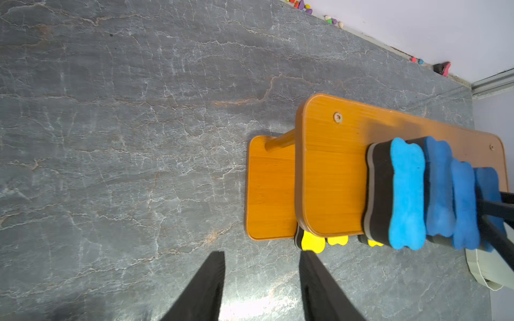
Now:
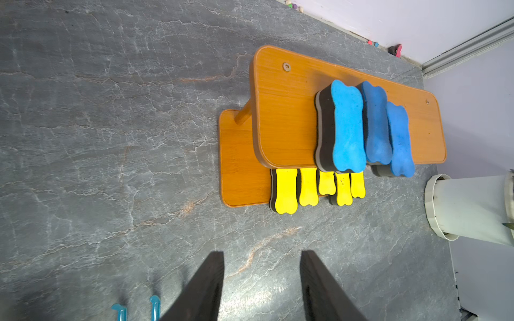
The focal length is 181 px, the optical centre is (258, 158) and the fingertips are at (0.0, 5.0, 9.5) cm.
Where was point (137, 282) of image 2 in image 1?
[157, 311]
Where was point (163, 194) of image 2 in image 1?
[189, 222]
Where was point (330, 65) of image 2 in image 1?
[385, 111]
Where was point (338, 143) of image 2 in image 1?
[395, 216]
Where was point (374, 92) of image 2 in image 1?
[439, 149]
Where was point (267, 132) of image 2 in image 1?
[312, 196]
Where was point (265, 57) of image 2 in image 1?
[315, 108]
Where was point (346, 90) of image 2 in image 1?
[407, 149]
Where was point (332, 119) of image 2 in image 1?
[389, 186]
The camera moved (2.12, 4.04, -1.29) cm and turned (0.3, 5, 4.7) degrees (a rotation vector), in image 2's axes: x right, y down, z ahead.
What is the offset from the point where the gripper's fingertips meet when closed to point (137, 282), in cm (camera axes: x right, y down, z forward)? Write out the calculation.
Same point in image 1: (157, 311)
Lens distortion: small
Without the rotation = (157, 311) rotated by (-0.3, -5, -4.7) degrees = (149, 330)
Shift in y = 330 - 282 = 48 px
Pixels from centre = 330 - 158 = 172 px
Depth = (focal length * move down - pixels from centre * move ahead) / shift = (181 * 4.04 - 172 * (-1.29)) / 48 = (731.24 - (-221.88)) / 48 = 953.12 / 48 = 19.9 cm
Right of the camera ~ -13.4 cm
Down from the camera ~ 12.8 cm
From the fingertips = (right, down, depth) - fingertips = (-13.4, 12.8, 19.9) - (0.0, 5.0, 9.5) = (-13.4, 7.8, 10.4) cm
Between the fingers? no
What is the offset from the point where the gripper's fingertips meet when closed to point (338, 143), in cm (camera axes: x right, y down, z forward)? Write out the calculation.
Same point in image 1: (395, 216)
Lens distortion: small
Without the rotation = (395, 216) rotated by (-0.3, -5, -4.7) degrees = (376, 203)
Shift in y = 203 - 143 = 60 px
Pixels from centre = 203 - 158 = 45 px
Depth = (focal length * move down - pixels from centre * move ahead) / shift = (181 * 4.04 - 45 * (-1.29)) / 60 = (731.24 - (-58.05)) / 60 = 789.29 / 60 = 13.2 cm
Right of the camera = (x - centre x) * depth / focal length = (338 - 258) * 13.2 / 181 = 5.8 cm
Down from the camera = (y - centre y) * depth / focal length = (143 - 158) * 13.2 / 181 = -1.1 cm
From the fingertips = (right, down, depth) - fingertips = (5.8, -1.1, 13.2) - (0.0, 5.0, 9.5) = (5.8, -6.1, 3.7) cm
Between the fingers? no
